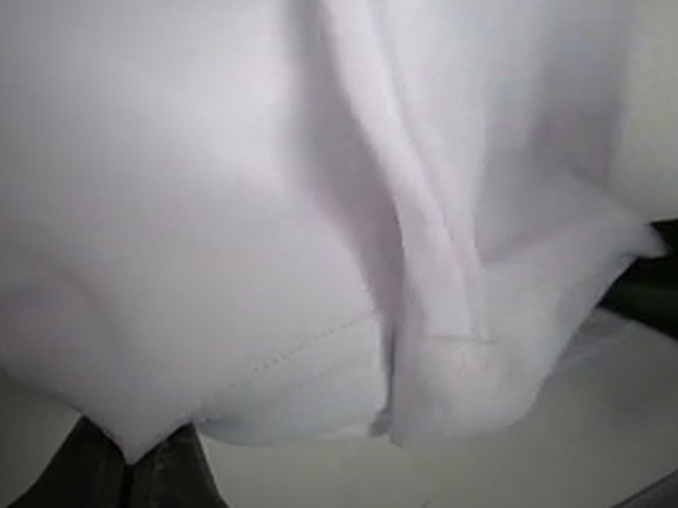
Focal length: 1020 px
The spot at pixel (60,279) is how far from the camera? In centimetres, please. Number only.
16.1

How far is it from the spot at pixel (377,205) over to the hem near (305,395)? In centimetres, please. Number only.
4.3

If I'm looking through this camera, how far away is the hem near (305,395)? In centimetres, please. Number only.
16.6

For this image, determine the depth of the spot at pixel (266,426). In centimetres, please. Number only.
16.3

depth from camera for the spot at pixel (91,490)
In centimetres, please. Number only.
10.3

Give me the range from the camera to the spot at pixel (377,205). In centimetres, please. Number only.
19.1

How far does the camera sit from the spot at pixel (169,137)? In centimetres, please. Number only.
17.6

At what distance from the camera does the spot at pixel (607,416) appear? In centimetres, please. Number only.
30.9

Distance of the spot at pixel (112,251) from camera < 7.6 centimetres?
no

